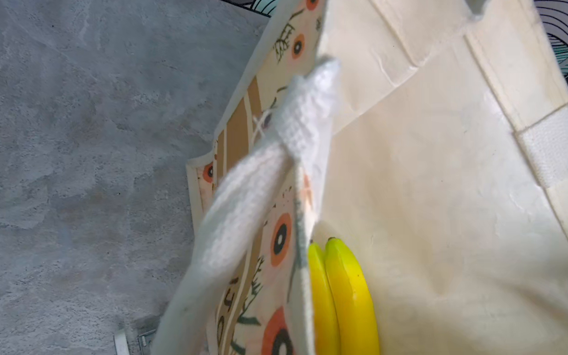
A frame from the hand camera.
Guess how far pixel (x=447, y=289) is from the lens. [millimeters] That's 250mm.
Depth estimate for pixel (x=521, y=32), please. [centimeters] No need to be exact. The depth is 15cm.
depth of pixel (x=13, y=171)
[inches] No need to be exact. The depth is 12in.
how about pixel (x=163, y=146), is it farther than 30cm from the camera yes
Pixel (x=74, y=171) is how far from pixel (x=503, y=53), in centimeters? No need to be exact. Roughly 37cm in a straight line.
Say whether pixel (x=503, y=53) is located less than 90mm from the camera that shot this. no
